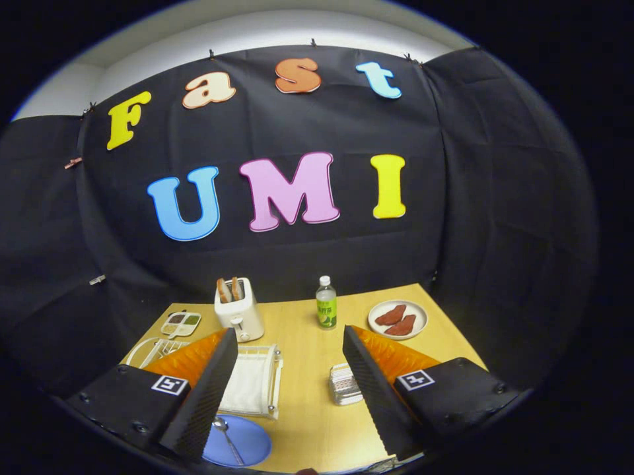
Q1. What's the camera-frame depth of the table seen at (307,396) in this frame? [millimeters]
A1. Around 384 mm

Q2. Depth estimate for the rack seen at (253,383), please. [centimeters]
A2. Around 41.8 cm

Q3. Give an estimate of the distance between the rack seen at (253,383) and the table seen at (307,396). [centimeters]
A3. Around 14.7 cm

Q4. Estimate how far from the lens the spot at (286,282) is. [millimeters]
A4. Around 898 mm

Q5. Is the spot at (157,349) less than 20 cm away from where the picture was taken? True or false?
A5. False

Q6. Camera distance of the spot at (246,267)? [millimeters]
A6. Around 864 mm

